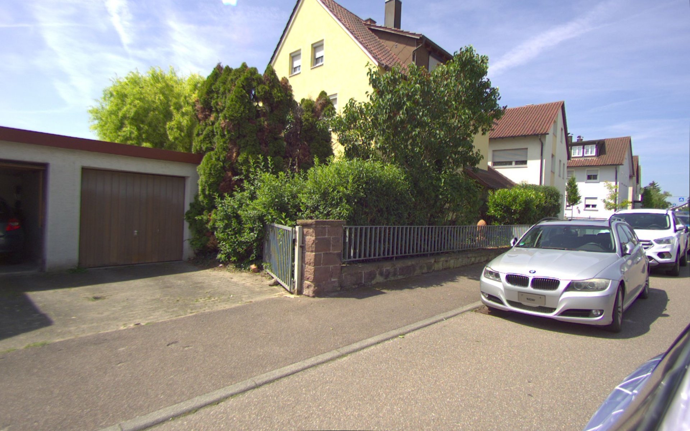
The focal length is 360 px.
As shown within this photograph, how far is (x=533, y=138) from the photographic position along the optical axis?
82.1 feet

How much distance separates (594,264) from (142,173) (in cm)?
913

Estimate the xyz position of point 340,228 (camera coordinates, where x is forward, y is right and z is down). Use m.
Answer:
(6.07, 0.00, 0.27)

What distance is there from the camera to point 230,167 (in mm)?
8704

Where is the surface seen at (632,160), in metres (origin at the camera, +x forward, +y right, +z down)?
(41.35, 33.87, -5.68)

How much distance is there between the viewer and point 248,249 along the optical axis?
835 centimetres

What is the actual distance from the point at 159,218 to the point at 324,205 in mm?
4687

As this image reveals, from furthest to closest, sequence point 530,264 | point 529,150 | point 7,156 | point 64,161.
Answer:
point 529,150
point 64,161
point 7,156
point 530,264

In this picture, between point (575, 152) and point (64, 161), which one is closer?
point (64, 161)

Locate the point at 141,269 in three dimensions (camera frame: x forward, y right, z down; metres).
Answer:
(7.85, -4.39, 1.23)

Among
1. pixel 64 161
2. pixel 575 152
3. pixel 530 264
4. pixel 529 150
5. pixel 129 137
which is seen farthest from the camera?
pixel 575 152

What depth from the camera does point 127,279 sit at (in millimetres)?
6922

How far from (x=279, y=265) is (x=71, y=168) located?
4.82 m

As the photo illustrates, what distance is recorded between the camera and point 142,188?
8564mm

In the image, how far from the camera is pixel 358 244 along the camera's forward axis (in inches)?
265

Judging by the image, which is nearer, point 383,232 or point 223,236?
point 383,232

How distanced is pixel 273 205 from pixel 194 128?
12.8 feet

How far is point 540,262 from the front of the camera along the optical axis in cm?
492

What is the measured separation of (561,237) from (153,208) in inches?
354

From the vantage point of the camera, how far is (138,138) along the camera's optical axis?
13044 mm

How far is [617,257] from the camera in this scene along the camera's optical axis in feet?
16.1

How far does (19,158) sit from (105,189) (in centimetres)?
155
